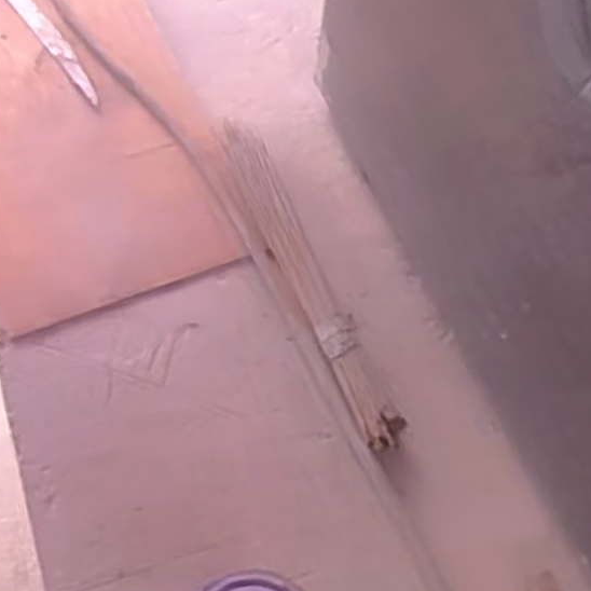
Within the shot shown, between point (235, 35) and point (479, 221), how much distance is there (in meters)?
0.511

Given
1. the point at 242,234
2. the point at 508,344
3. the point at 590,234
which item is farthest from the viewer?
the point at 242,234

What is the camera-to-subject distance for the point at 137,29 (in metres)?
1.105

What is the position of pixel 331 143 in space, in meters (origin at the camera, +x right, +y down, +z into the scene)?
(0.044, -0.184, 1.023)

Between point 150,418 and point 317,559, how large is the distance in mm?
201

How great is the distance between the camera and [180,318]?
0.886 meters

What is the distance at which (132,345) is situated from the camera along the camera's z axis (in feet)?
2.845

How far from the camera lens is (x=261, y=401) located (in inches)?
33.35

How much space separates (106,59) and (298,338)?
44.8cm

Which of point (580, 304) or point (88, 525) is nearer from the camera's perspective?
point (580, 304)

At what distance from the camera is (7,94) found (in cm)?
101.3

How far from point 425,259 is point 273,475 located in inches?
10.97

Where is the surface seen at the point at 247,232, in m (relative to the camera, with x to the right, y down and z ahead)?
(-0.054, -0.071, 0.947)

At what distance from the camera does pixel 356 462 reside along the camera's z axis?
0.817 m

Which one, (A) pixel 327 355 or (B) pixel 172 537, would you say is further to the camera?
(A) pixel 327 355

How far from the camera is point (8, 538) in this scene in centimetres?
154.0

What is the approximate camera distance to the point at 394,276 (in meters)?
0.934

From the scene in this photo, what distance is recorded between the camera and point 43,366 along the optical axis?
2.795 feet

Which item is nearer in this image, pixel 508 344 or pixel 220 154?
pixel 508 344

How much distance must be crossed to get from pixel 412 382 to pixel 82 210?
40.7 centimetres

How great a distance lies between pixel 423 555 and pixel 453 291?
0.804 feet

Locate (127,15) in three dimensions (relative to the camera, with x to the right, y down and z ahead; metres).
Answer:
(-0.232, -0.388, 1.125)

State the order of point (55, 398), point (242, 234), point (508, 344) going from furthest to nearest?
1. point (242, 234)
2. point (55, 398)
3. point (508, 344)
